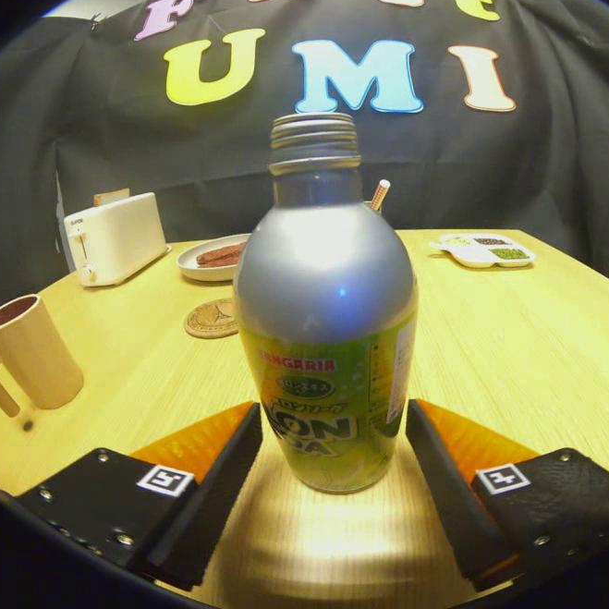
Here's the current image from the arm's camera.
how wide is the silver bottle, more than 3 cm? yes
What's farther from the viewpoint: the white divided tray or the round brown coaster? white divided tray
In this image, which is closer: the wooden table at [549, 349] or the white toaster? wooden table
